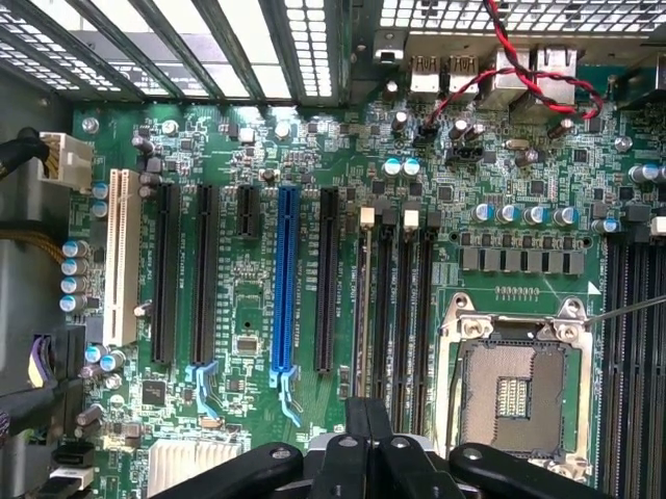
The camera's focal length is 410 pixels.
Q: distance between the point at x=386, y=241 and the point at x=222, y=96?
A. 1.4 in B. 4.3 in C. 2.4 in
B. 4.3 in
How far is the point at x=386, y=241 from me, looking through this camera?
A. 13.4 in B. 8.1 in C. 4.8 in D. 2.9 in
B. 8.1 in
What's the depth to the point at x=195, y=256?
A. 3.2 in B. 8.2 in C. 5.1 in
B. 8.2 in
If I'm looking through this camera, how far away is the point at x=61, y=168?
A. 14.9 in B. 3.7 in C. 1.8 in D. 7.4 in
D. 7.4 in
distance camera the point at x=179, y=99
A. 1.9 in B. 16.9 in C. 4.0 in D. 8.2 in
D. 8.2 in
